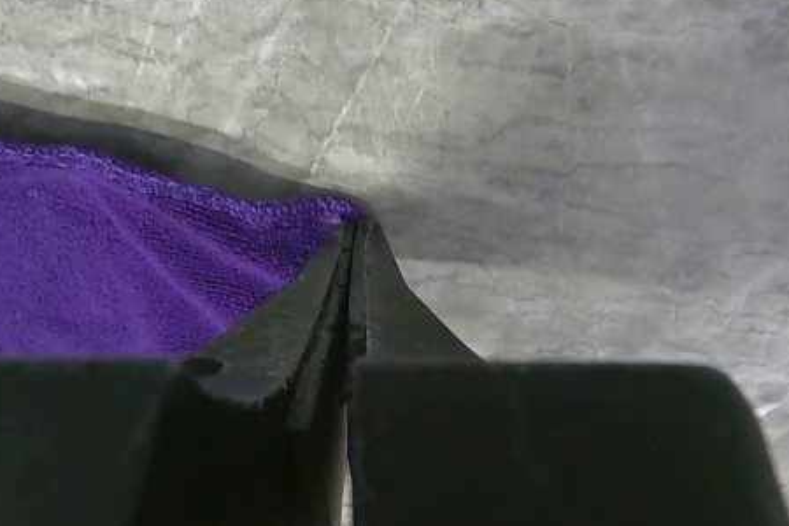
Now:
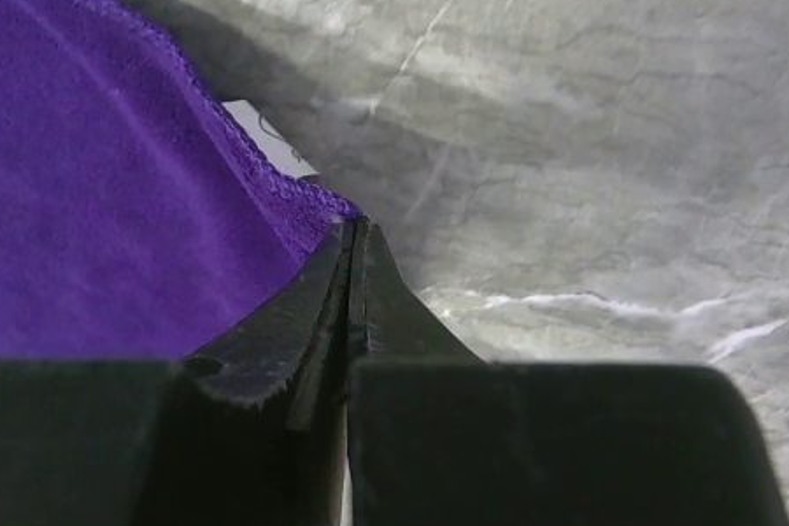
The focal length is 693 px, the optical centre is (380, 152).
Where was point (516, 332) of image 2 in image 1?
hidden
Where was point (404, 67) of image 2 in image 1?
[314, 169]
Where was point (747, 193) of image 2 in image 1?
[719, 282]
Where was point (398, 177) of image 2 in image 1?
hidden
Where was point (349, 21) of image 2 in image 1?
[246, 125]
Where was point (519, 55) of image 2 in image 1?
[439, 151]
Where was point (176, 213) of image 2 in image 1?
[106, 316]
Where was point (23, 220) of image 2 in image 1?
out of view
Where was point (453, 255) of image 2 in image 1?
hidden
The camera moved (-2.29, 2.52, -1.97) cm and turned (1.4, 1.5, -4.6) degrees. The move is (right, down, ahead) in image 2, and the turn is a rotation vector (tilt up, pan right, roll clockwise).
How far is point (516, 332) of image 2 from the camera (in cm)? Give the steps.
In image 1: hidden, so can't triangulate
Estimated depth ≈ 20.4 cm
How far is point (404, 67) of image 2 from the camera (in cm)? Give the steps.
In image 1: (314, 169)
Lens distortion: small
Without the rotation = (314, 169) rotated by (-1.4, -1.5, 4.6) degrees = (294, 180)
Shift in y = 180 - 67 = 113 px
Pixels from centre = 180 - 152 = 28 px
Depth = (focal length · move down - pixels from centre · move ahead) / shift = (693 · 2.52 - 28 · (-1.97)) / 113 = (1746.36 - (-55.16)) / 113 = 1801.52 / 113 = 15.9 cm
